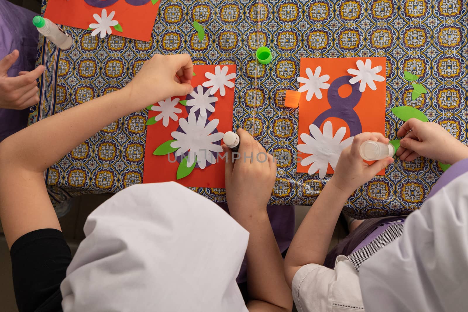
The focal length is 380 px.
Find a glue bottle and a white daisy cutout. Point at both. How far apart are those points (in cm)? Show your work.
Glue bottle: at (52, 32), depth ≈ 66.5 cm
White daisy cutout: at (323, 148), depth ≈ 62.8 cm
Gap across the image ≈ 51.2 cm
Depth gap = 66.5 - 62.8 = 3.7 cm
Distance = sqrt(gap across the image^2 + depth gap^2) = sqrt(51.2^2 + 3.7^2) = 51.3 cm
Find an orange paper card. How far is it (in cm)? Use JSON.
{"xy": [192, 131], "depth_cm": 65.9}
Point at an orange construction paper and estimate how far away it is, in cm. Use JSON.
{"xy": [163, 135], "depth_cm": 66.6}
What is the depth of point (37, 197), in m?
0.583
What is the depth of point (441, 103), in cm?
61.0
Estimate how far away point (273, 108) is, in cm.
65.0
